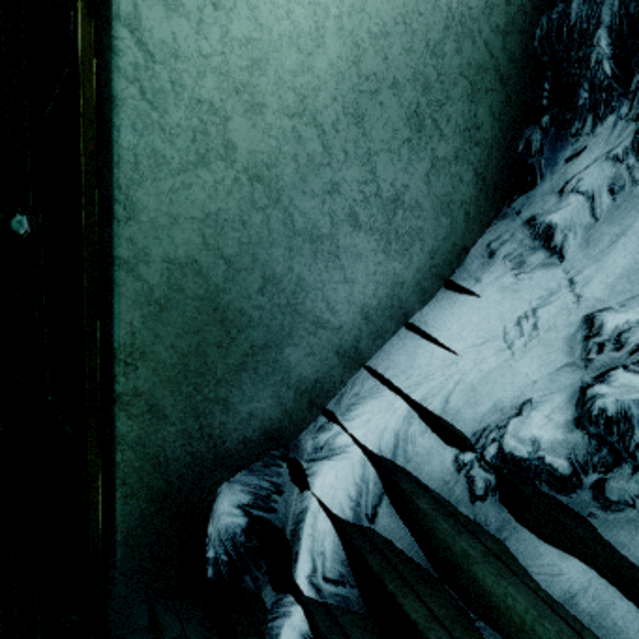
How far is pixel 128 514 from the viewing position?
6.19ft

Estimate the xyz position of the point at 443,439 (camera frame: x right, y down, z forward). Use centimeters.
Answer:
(37, 36, 180)

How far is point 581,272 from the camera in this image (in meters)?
1.75

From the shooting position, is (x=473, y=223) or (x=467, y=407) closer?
(x=467, y=407)

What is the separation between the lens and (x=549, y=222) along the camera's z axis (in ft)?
6.26

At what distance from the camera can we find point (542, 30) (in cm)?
196

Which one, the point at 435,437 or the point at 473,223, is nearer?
the point at 435,437

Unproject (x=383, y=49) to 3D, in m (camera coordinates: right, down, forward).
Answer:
(0.18, -0.78, 1.72)

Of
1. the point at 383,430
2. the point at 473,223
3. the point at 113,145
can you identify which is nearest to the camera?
the point at 113,145

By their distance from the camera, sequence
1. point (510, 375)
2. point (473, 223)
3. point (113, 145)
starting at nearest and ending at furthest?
point (113, 145)
point (510, 375)
point (473, 223)

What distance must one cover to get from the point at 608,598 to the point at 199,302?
1253 millimetres

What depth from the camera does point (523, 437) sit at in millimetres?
1571

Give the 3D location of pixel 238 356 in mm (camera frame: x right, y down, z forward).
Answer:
(-253, 116, 1872)

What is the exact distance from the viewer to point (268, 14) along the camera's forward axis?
153 cm

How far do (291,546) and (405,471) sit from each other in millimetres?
438

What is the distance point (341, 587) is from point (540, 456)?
676 mm

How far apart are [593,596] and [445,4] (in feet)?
5.34

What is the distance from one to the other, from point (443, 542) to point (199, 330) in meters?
0.90

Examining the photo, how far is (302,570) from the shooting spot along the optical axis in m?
1.77

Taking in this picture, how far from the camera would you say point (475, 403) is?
5.89 feet

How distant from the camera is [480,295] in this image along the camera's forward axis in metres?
2.04

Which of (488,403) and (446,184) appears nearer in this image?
(488,403)

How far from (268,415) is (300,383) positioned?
0.49 feet
